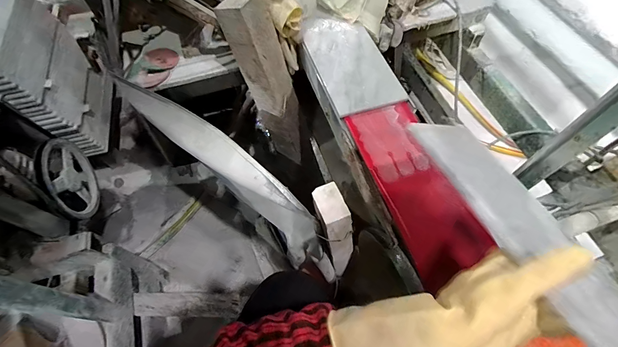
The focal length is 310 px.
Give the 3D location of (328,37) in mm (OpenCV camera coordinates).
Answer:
(46, -316, 726)

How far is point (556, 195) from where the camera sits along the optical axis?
926mm

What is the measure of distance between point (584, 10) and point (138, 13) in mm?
2403

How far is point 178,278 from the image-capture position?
114.9 cm

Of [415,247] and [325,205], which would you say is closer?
[415,247]

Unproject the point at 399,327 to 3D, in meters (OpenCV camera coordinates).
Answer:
(0.081, 0.139, 0.282)

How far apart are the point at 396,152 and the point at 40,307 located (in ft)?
2.287

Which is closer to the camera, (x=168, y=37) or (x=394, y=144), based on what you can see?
(x=394, y=144)

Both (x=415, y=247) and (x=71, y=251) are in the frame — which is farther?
(x=71, y=251)

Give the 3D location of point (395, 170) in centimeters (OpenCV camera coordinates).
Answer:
(15.8, -0.5, 56.8)

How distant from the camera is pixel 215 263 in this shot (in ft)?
3.906

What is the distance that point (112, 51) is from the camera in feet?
2.205

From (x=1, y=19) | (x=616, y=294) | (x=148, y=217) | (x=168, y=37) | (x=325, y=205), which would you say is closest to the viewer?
(x=616, y=294)

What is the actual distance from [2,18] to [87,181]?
0.592m

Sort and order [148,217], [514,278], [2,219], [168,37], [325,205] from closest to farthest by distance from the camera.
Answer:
[514,278]
[325,205]
[2,219]
[168,37]
[148,217]

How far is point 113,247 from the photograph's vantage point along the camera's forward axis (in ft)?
2.729

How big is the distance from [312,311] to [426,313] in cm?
11.2

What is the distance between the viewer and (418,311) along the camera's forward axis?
0.934 feet

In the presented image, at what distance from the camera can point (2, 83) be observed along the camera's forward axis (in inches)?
31.99

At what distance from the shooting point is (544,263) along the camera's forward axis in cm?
26.5

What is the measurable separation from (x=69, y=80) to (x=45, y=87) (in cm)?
10.4

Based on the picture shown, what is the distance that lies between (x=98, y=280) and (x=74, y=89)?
0.657m

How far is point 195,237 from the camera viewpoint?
1.224 meters
